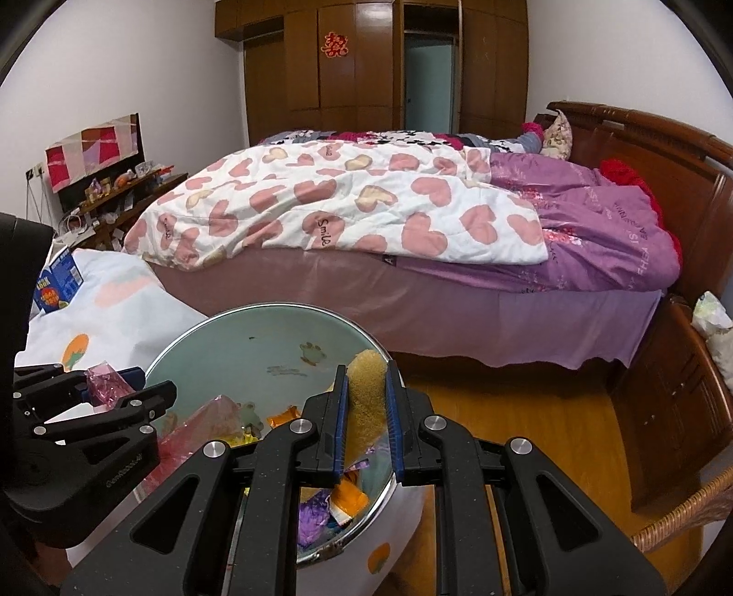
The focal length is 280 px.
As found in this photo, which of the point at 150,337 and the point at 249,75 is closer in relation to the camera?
the point at 150,337

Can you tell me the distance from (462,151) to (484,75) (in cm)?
225.2

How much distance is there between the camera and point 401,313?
0.710 meters

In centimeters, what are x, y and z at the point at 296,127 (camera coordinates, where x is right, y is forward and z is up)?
(-79.6, 289.1, 208.5)

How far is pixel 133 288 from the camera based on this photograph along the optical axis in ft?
0.839

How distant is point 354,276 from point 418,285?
0.153 meters

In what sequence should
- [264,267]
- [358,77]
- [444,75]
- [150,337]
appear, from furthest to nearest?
[444,75] > [358,77] > [264,267] > [150,337]

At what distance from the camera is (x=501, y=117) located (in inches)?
91.92

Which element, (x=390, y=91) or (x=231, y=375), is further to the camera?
(x=390, y=91)

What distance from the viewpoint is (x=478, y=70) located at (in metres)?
2.050

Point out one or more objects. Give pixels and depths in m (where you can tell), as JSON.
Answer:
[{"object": "pale green trash bin", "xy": [256, 339], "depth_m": 0.273}, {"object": "heart quilt", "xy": [320, 211], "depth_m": 0.680}, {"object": "wicker chair", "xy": [687, 514]}, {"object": "yellow sponge", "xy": [364, 399], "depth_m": 0.105}]

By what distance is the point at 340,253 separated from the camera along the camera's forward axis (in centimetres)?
66.0

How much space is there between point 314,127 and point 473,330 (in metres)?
3.118

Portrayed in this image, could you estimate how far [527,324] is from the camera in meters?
0.654

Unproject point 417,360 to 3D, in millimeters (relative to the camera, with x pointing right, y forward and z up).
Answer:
(183, 919, -198)

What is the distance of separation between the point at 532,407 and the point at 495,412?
0.146 m

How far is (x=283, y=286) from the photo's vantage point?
28.63 inches

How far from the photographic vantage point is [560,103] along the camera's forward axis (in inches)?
53.03
